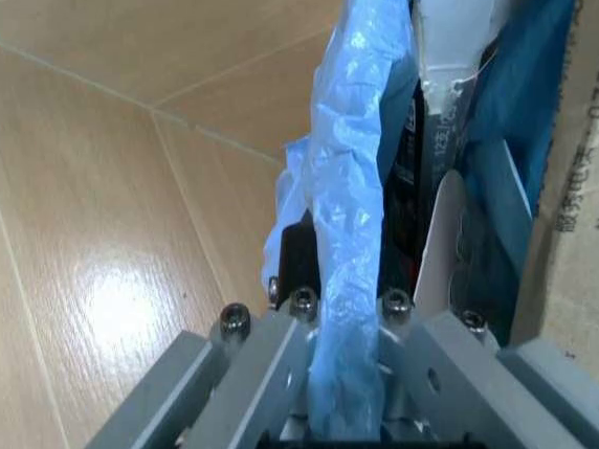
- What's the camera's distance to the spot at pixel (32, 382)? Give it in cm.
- Somewhere near 25.9 cm.
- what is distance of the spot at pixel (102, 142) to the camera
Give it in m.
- Somewhere near 0.314 m.
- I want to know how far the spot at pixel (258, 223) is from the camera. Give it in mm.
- Approximately 328 mm.
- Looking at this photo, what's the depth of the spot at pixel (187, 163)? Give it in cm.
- It's 32.7 cm away.
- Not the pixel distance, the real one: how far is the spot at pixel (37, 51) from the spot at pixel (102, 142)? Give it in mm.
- Straight line: 95 mm.
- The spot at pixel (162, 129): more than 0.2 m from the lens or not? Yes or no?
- yes
